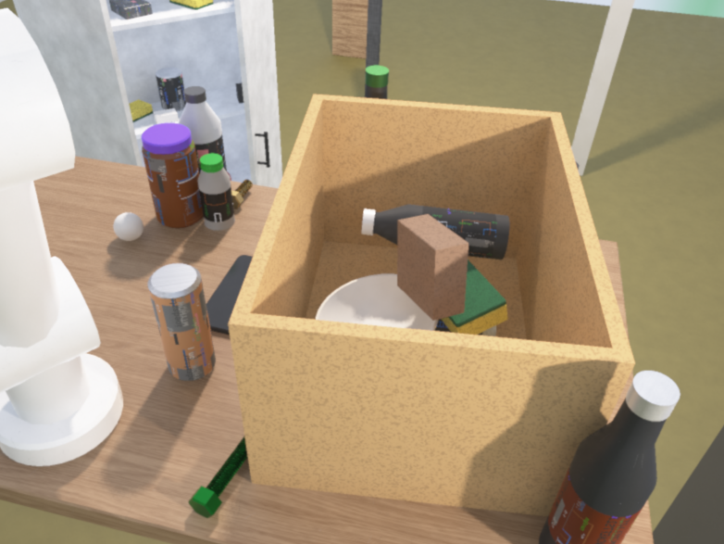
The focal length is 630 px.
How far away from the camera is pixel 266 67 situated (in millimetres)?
1768

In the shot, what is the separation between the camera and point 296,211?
0.656m

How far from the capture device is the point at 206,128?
2.979 feet

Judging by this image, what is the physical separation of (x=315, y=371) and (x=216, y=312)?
12.58 inches

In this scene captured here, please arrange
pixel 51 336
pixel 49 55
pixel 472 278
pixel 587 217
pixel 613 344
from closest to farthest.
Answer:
pixel 613 344 < pixel 51 336 < pixel 587 217 < pixel 472 278 < pixel 49 55

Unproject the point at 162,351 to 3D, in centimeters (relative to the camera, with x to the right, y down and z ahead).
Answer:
(-23.4, 9.4, 74.5)

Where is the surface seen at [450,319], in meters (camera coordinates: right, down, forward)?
(0.095, 0.051, 0.682)

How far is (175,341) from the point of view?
26.24 inches

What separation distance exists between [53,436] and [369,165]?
476mm

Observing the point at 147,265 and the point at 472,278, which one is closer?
the point at 472,278

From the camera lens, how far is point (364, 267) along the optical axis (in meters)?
0.869

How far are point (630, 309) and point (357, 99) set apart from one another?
174.0 cm

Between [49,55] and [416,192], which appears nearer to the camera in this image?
[416,192]

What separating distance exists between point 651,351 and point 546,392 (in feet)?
5.779

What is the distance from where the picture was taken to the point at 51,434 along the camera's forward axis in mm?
614

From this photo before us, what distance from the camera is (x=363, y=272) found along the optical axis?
861 millimetres

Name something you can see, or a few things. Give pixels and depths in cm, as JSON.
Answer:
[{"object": "bolt", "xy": [214, 489], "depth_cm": 59.3}, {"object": "ball", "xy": [128, 226], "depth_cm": 87.5}, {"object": "box", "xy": [431, 266], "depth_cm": 62.4}, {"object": "bottle", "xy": [464, 223], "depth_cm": 72.9}]

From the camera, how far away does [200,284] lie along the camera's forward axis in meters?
0.646
